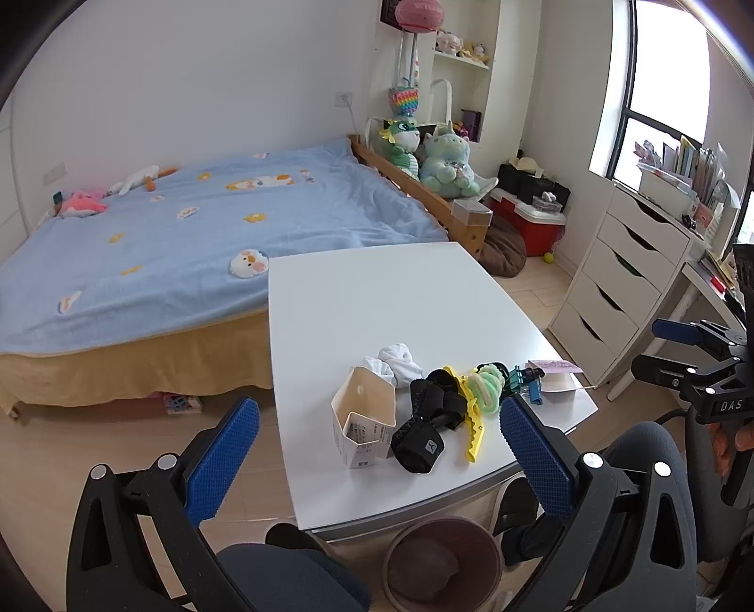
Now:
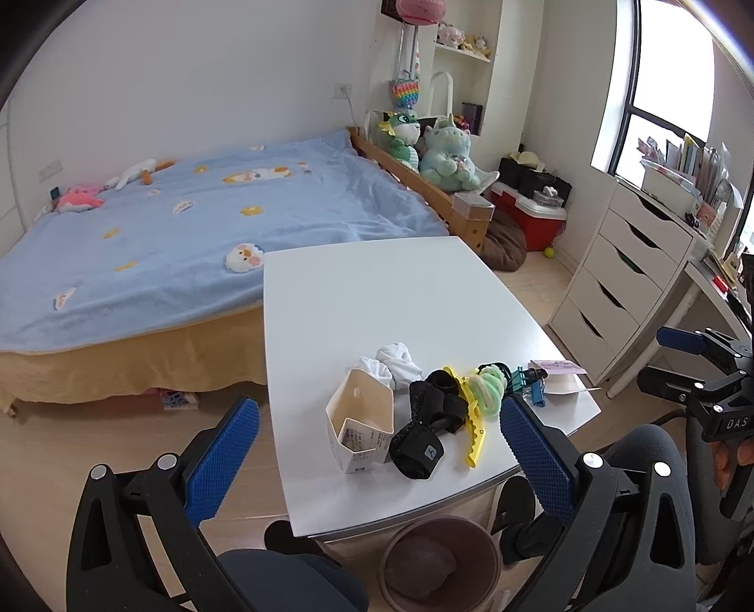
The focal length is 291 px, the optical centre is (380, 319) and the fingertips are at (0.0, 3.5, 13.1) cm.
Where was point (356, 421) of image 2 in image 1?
[360, 415]
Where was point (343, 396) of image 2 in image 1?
[347, 392]
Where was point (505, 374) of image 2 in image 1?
[503, 373]
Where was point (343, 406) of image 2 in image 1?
[348, 401]
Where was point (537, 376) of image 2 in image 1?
[535, 375]
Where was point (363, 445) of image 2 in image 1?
[367, 439]
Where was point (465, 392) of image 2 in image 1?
[464, 390]
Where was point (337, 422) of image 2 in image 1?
[342, 416]
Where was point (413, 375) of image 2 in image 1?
[414, 374]
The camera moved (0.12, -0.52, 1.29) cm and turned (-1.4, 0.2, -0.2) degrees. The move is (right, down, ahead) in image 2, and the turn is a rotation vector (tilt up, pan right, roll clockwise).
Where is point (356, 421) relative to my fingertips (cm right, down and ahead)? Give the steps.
Match in image 1: (360, 415)
Lens distortion: too large to triangulate
Estimated depth ≈ 17.4 cm
Right of the camera ≈ -1.5 cm
Down from the camera ≈ 6.4 cm
From the fingertips = (right, down, depth) − fingertips = (-1.5, 6.4, 17.4) − (0.0, 3.5, 13.1) = (-1.5, 2.9, 4.3) cm
Would closing now pinch that exact spot? no
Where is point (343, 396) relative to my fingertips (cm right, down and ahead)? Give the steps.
Match in image 1: (347, 392)
Lens distortion: small
Without the rotation = (347, 392) rotated by (1.4, -0.2, 0.2) degrees = (346, 384)
Shift in y = 384 − 396 = -12 px
Pixels from centre = 384 − 319 = 65 px
Depth = (focal length × move down − pixels from centre × move ahead) ÷ shift = (291 × (-0.52) − 65 × 1.29) ÷ (-12) = (-151.32 − 83.85) ÷ (-12) = -235.17 ÷ (-12) = 19.6 cm
Right of the camera ≈ -2.6 cm
Down from the camera ≈ 5.3 cm
From the fingertips = (right, down, depth) − fingertips = (-2.6, 5.3, 19.6) − (0.0, 3.5, 13.1) = (-2.6, 1.8, 6.5) cm
Would closing now pinch that exact spot? no
